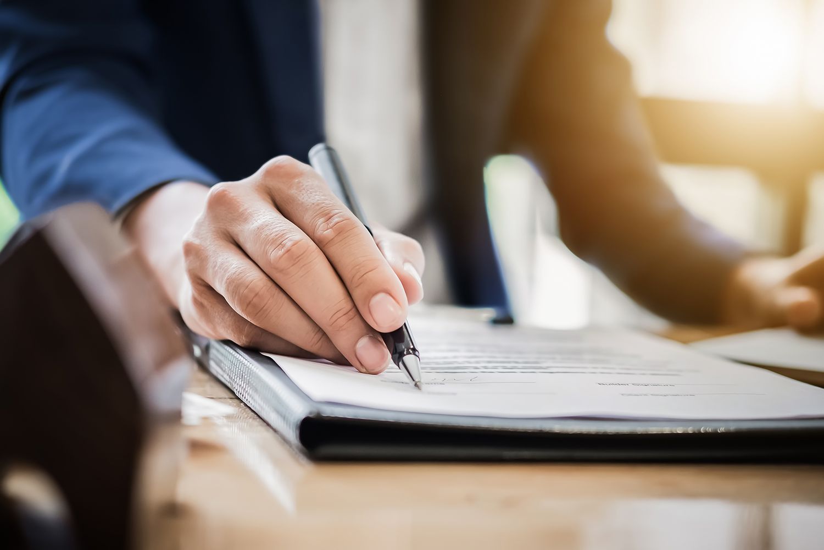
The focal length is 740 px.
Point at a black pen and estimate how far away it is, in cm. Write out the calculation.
Pixel: (349, 198)
Edge pixels: (321, 143), (419, 388)
Size in pixels = √((419 - 321)² + (388 - 143)²) = 264 px
Physical size ≈ 12.3 cm
Depth = focal length · physical size / size in pixels = 740 · 12.3 / 264 = 34.5 cm
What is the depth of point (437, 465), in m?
0.24
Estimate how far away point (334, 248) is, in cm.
29.8
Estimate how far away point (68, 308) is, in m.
0.18
